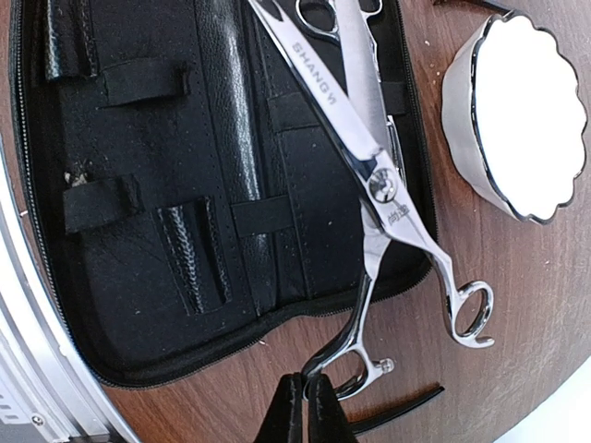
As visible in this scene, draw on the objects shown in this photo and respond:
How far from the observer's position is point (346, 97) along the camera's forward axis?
0.068 metres

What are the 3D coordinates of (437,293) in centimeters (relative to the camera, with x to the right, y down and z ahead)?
(9.7, 5.3, 20.3)

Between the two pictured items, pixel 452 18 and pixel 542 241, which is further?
pixel 542 241

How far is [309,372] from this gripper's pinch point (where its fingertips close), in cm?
1.2

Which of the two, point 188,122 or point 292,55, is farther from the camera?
point 188,122

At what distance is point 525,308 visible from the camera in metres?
0.236

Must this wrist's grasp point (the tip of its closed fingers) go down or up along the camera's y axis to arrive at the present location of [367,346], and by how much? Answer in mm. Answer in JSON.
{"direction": "down", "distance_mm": 31}

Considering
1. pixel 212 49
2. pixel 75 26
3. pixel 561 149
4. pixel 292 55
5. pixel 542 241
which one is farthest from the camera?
pixel 542 241

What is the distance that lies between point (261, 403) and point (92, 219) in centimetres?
16.0

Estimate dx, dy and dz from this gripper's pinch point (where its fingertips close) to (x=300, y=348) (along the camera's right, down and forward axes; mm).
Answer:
(-1, 26, 94)

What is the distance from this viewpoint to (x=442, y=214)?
193mm

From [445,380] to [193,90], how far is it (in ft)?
0.919

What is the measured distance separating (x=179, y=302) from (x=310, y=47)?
122mm

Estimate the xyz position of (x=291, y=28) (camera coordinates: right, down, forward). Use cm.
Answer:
(-0.2, -4.4, 6.3)

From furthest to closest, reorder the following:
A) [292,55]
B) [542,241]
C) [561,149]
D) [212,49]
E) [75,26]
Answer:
[542,241] → [561,149] → [212,49] → [75,26] → [292,55]

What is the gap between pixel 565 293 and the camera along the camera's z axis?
0.255 metres

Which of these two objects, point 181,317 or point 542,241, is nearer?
point 181,317

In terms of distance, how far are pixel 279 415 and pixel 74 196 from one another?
0.351 feet

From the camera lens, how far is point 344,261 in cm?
17.4

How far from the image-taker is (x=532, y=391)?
0.910 feet

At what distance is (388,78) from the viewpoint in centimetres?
15.9

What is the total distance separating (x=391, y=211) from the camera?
7.6cm

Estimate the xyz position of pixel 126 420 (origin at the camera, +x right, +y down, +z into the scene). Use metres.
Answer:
(-0.125, 0.144, 0.168)

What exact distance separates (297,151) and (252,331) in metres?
0.097

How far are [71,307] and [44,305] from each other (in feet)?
0.261

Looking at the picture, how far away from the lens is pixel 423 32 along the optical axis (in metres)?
0.169

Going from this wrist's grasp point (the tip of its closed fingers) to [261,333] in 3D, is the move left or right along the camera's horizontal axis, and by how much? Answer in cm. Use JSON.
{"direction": "left", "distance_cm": 2.2}
